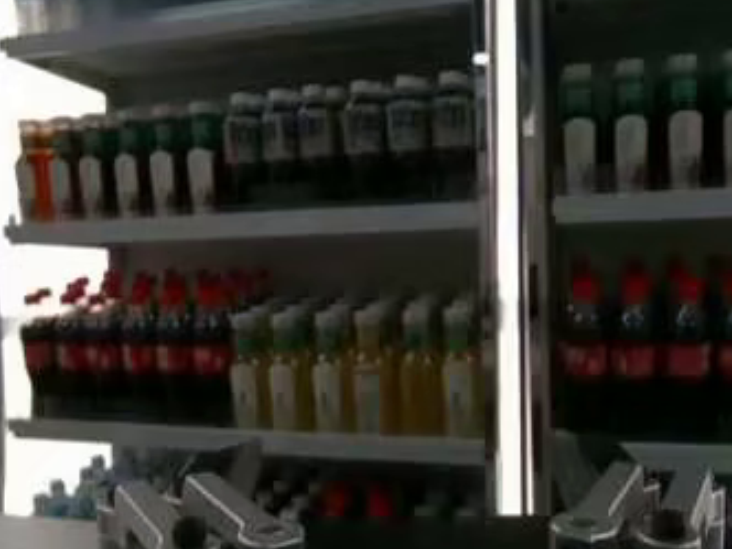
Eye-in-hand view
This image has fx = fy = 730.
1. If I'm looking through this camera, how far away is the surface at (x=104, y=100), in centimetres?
~167.2 cm
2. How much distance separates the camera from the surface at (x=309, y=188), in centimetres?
~121.1 cm
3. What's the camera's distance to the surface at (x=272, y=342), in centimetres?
~120.2 cm
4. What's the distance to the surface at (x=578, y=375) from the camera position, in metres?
~1.041 m
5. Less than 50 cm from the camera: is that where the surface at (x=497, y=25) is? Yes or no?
no
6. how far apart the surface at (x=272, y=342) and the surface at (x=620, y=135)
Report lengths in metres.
~0.625 m
